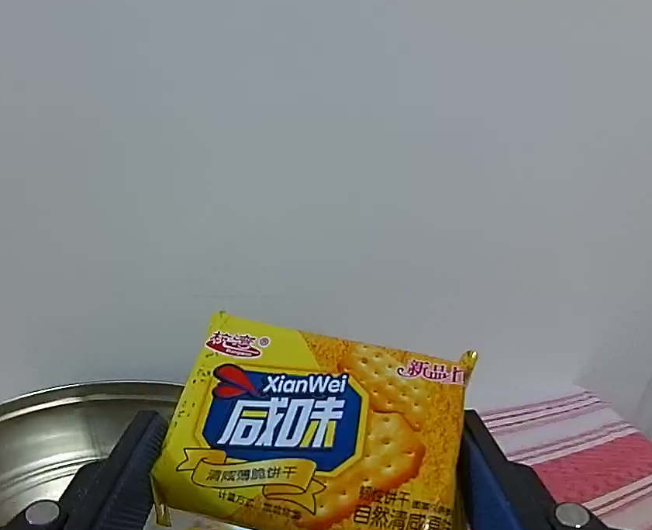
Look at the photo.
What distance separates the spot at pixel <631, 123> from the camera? ~406 millimetres
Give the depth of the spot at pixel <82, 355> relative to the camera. ~352 millimetres
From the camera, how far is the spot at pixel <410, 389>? ~111 millimetres
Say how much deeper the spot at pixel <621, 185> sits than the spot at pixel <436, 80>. ~78 millimetres
